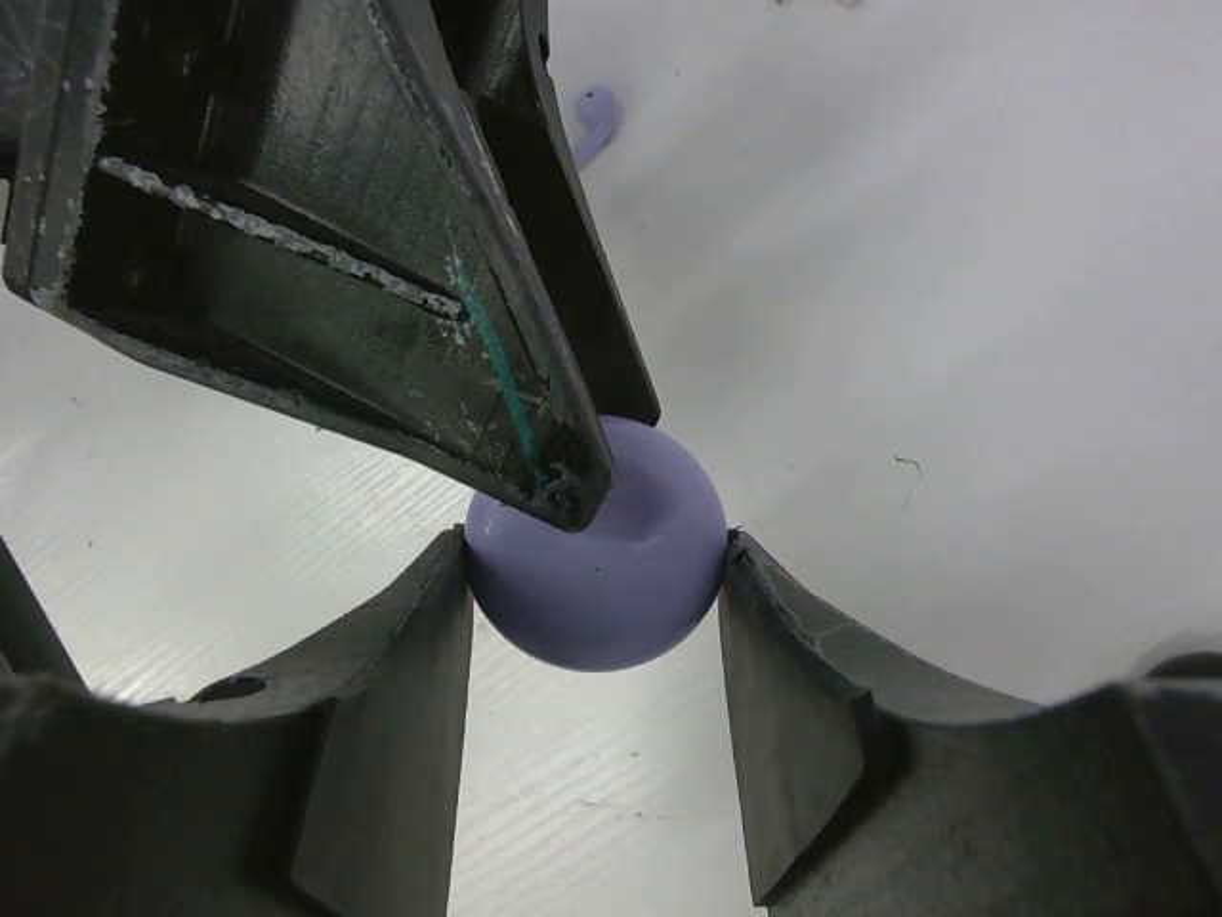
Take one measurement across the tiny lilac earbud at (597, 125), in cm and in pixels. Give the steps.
Real size ~ 2.4 cm
Edge pixels: (596, 156), (599, 87)
Size in pixels = sqrt((599 - 596)**2 + (156 - 87)**2) = 69 px
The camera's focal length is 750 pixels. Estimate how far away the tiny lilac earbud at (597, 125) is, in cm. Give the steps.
Distance from the camera = focal length * real size / size in pixels = 750 * 2.4 / 69 = 26.1 cm
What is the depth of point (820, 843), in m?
0.074
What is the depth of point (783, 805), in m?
0.088
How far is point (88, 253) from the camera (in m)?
0.098
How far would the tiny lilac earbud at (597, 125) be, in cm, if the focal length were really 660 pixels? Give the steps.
Distance from the camera = focal length * real size / size in pixels = 660 * 2.4 / 69 = 23.0 cm
